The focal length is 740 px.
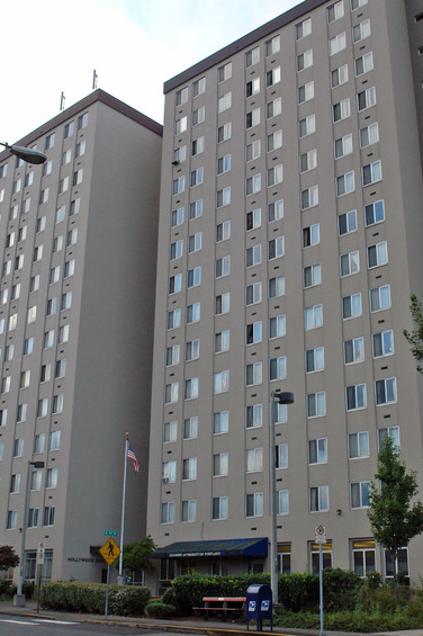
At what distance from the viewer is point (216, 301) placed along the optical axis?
46648 millimetres

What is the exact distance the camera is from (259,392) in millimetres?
41852

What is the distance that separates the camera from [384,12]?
4277 centimetres

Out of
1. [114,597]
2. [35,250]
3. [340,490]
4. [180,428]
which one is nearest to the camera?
[114,597]

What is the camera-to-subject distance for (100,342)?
53.4 meters

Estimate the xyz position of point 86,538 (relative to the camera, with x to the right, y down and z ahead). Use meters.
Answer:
(-8.24, 14.51, 48.50)

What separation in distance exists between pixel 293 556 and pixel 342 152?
22.6 meters

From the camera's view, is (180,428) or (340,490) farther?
(180,428)

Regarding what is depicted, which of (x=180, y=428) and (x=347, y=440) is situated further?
(x=180, y=428)

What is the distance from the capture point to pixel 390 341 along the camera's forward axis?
120 feet

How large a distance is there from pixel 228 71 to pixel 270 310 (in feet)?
62.5

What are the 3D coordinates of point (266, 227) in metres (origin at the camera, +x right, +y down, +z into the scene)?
(3.34, -5.50, 44.98)

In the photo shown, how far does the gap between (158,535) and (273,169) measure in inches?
929

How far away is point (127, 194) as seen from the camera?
5864cm

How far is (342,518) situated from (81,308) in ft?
83.5

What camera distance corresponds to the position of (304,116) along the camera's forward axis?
45256 millimetres

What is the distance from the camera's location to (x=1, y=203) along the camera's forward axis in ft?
217

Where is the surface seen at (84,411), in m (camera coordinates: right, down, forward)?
(-8.69, 6.43, 50.86)

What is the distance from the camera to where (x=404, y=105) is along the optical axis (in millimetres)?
41809

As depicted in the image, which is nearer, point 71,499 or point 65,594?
point 65,594

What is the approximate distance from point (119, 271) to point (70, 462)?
15.1 metres

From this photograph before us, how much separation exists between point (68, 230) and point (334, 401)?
2800 cm

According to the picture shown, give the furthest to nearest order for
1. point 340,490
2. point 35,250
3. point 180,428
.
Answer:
point 35,250 > point 180,428 > point 340,490
